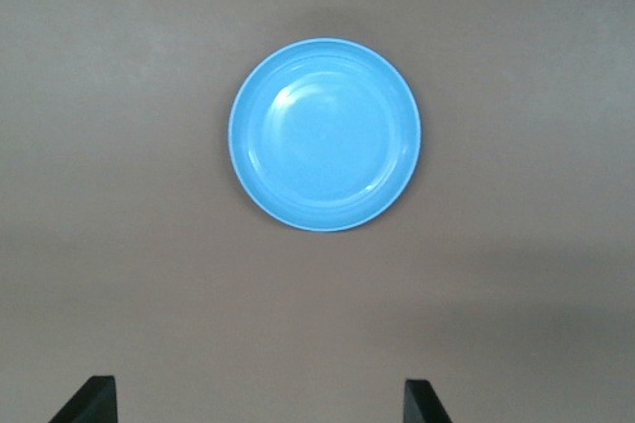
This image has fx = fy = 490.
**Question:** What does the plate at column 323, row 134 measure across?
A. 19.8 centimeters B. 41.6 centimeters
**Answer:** A

